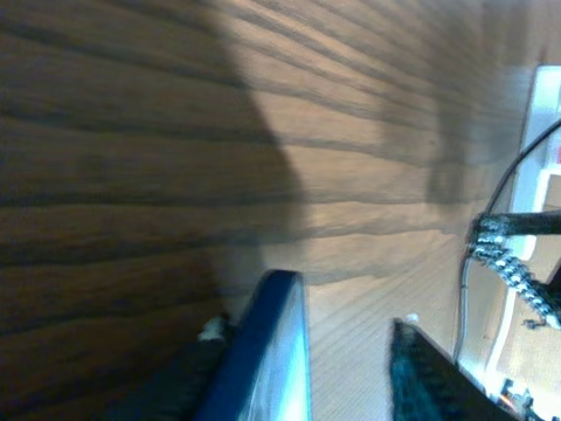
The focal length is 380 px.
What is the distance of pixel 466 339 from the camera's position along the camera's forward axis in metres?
0.357

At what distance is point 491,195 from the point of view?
31.9cm

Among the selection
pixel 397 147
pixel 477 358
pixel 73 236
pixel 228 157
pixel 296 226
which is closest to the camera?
pixel 73 236

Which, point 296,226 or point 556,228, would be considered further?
point 556,228

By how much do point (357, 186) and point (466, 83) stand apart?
0.127m

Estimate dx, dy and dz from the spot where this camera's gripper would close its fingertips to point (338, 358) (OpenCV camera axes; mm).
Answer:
(16, 25, 55)

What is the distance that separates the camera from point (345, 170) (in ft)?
0.415

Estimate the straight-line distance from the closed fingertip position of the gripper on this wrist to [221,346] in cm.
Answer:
2.6

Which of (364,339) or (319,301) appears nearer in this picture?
(319,301)

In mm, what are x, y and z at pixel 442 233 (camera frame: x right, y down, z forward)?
(100, 14, 227)

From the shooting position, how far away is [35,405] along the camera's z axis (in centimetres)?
6.7

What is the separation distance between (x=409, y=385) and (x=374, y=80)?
98mm

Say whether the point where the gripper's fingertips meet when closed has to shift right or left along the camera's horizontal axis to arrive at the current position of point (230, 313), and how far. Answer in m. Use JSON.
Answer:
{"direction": "left", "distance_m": 0.020}

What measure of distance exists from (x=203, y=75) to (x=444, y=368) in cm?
7.4

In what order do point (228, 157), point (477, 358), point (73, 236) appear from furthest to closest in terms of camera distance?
1. point (477, 358)
2. point (228, 157)
3. point (73, 236)

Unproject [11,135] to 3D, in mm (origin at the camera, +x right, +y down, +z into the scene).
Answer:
(-38, -11, 57)

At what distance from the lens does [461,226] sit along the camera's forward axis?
25.8 centimetres

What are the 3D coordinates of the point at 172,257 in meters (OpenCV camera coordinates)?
(-0.022, 0.010, 0.082)

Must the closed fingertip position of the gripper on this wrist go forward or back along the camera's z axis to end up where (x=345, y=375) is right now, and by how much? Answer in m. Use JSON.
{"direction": "forward", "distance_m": 0.065}

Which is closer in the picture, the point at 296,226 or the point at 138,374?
the point at 138,374

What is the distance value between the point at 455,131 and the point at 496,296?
320 mm

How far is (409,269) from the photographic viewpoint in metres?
0.195

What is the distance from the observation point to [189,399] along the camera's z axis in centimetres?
6.4

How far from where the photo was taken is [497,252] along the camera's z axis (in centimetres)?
16.7

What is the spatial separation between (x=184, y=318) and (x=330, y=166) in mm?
62

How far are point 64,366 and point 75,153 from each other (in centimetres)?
3.7

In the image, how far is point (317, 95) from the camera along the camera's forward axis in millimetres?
108
